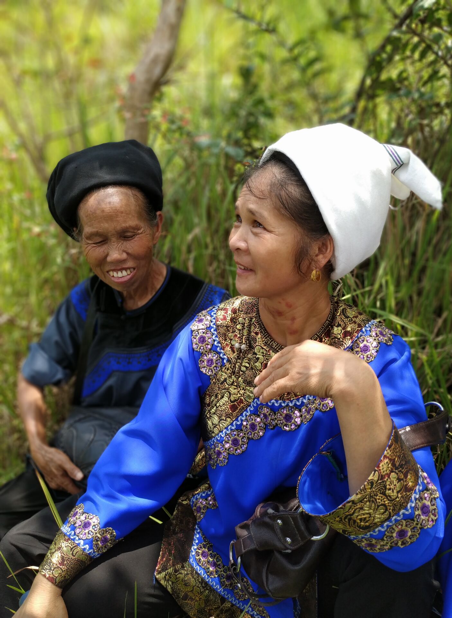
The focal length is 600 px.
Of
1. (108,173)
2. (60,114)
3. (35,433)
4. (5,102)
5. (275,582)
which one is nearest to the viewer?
(275,582)

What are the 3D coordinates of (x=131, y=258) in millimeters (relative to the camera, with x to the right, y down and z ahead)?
(-358, -190, 2258)

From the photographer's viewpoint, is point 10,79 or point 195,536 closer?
point 195,536

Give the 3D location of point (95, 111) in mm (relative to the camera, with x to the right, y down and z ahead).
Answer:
(-1303, -1976, 5980)

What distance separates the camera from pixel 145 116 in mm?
3307

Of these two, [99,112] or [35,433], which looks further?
[99,112]

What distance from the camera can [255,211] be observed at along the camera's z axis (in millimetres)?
1693

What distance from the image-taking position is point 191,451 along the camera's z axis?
193 cm

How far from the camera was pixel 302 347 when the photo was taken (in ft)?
5.34

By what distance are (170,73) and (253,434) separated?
271 centimetres

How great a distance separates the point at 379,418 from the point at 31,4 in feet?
23.6

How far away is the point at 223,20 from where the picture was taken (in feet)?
22.4

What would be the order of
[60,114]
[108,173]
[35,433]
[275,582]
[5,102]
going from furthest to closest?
[60,114] → [5,102] → [35,433] → [108,173] → [275,582]

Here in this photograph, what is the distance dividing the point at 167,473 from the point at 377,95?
8.07 feet

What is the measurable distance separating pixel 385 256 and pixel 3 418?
7.42 ft

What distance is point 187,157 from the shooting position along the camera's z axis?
343 centimetres

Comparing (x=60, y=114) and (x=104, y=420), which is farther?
(x=60, y=114)

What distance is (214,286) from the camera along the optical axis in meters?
2.52

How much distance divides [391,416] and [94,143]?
391cm

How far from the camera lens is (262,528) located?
5.54 feet

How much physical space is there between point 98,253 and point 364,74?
1.97m

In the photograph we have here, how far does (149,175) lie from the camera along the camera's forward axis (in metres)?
2.21

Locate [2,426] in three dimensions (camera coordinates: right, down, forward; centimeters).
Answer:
(-125, 66, 336)
